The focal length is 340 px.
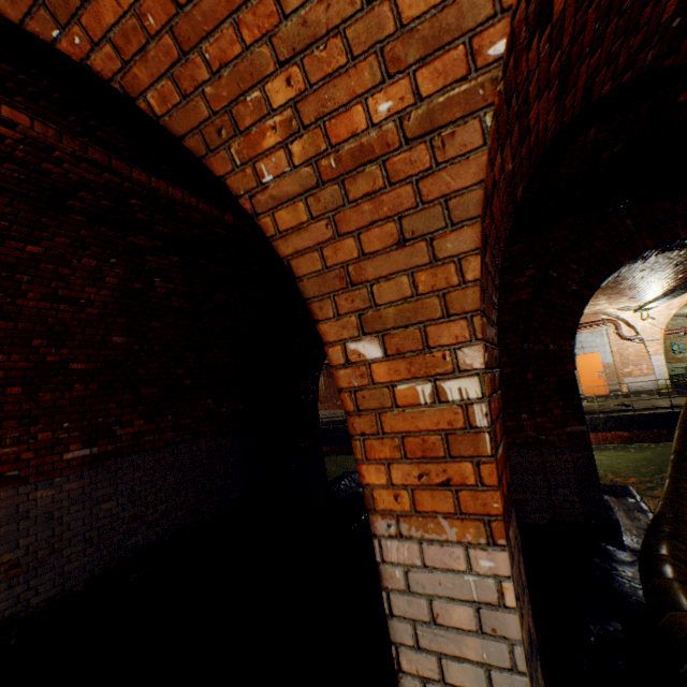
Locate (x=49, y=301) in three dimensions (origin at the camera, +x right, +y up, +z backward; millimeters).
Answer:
(-3245, 469, -3797)

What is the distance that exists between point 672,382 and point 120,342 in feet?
100

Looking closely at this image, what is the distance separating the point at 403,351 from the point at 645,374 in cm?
2054

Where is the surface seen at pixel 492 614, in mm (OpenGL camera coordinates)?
(472, -860, -1090)

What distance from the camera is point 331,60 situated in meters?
1.05

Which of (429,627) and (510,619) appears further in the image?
(429,627)

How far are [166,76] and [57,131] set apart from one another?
1775 millimetres

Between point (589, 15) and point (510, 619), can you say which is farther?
point (589, 15)

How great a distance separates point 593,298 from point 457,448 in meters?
15.1

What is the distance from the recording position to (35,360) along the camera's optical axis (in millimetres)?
3934

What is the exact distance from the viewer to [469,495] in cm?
113

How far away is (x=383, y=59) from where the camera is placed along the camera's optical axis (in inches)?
39.7

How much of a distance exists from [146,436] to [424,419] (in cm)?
517

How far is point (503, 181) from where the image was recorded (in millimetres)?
1330

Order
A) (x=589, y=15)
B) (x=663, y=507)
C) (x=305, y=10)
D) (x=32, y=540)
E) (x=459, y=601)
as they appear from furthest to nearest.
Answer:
(x=663, y=507) → (x=32, y=540) → (x=589, y=15) → (x=459, y=601) → (x=305, y=10)

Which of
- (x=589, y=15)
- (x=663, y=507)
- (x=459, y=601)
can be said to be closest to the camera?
(x=459, y=601)

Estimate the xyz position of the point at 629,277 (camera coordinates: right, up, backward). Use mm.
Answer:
(8322, 1920, -9992)

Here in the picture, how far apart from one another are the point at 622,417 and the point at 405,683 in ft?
58.9

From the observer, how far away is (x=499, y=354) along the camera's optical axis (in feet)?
18.1

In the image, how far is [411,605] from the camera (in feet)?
3.98

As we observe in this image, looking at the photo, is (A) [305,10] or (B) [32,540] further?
(B) [32,540]

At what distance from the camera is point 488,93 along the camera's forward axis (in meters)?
0.95

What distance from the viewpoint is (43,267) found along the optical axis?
11.6ft
